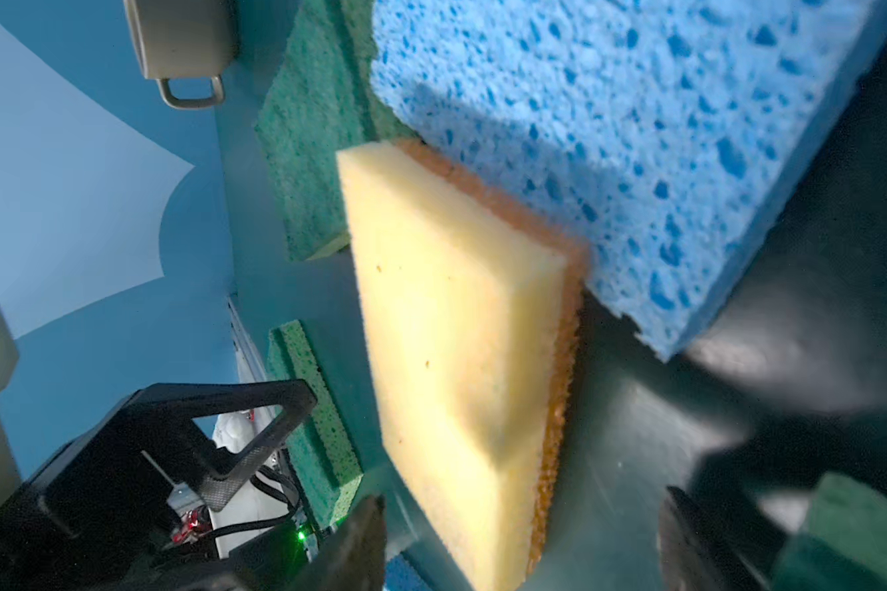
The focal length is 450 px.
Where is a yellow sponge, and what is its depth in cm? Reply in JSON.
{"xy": [464, 362], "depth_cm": 9.6}
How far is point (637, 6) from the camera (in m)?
0.070
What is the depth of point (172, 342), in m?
0.560
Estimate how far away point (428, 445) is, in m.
0.128
